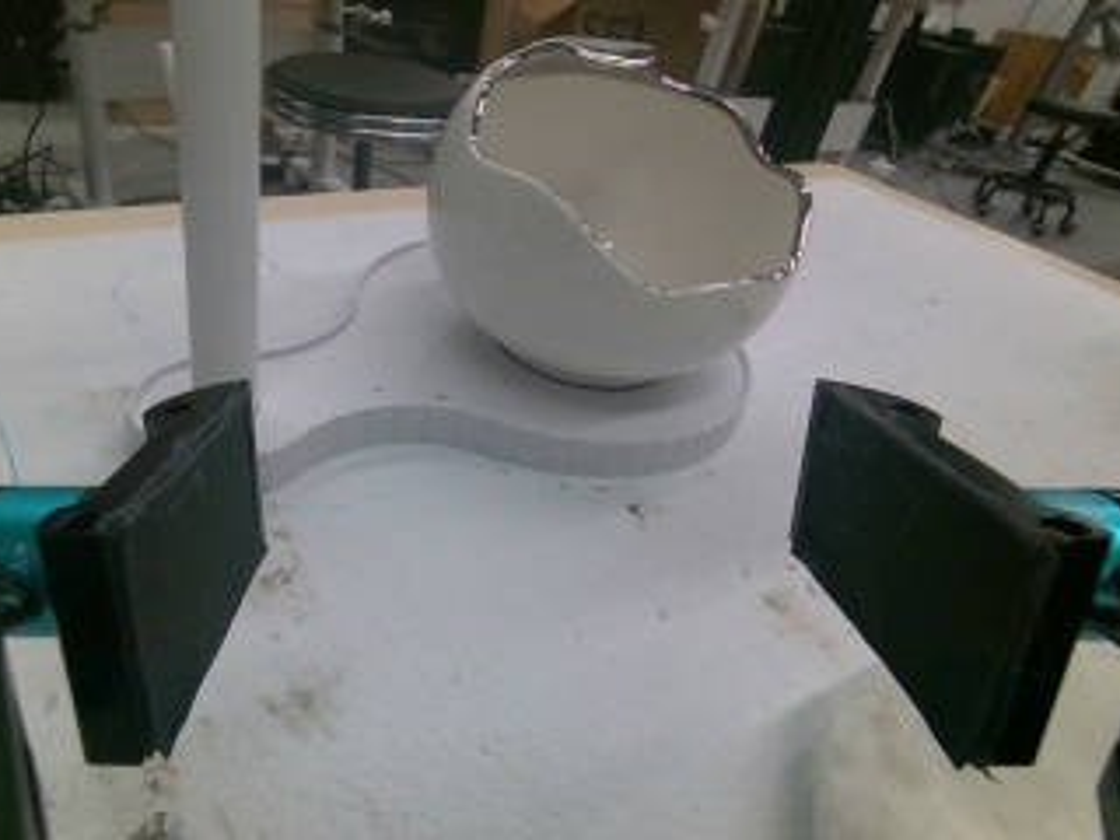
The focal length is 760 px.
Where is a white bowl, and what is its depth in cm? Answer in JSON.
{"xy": [617, 215], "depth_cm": 32.5}
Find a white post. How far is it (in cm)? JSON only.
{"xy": [222, 159], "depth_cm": 18.8}
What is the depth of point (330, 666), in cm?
18.7
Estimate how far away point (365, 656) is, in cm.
19.1
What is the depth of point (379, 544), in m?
0.22
